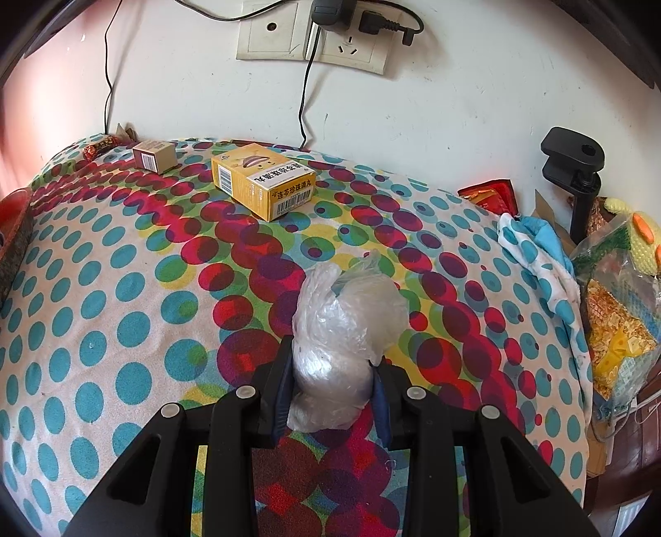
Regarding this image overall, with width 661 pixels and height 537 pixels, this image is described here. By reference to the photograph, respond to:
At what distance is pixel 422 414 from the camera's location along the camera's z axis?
0.210ft

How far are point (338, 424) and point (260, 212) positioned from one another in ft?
0.515

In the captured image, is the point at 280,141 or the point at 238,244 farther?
the point at 280,141

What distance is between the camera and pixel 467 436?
0.060 metres

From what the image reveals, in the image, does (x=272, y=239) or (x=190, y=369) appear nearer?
(x=190, y=369)

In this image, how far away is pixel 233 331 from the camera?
5.10 inches

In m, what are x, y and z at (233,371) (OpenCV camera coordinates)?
(-0.048, 0.046, 0.115)

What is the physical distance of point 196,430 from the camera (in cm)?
6.1

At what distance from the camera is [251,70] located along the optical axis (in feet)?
0.685

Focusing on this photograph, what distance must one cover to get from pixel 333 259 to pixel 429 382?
0.102m

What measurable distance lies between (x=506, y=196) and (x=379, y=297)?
27.8 cm

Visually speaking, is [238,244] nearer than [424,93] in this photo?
Yes

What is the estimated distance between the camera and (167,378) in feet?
0.341

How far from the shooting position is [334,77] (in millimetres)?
211

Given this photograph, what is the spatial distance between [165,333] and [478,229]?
296mm

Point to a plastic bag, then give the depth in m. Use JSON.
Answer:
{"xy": [343, 351], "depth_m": 0.096}

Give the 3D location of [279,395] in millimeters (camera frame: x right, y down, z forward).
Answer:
(-16, 36, 74)

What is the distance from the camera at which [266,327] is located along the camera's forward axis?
0.135m
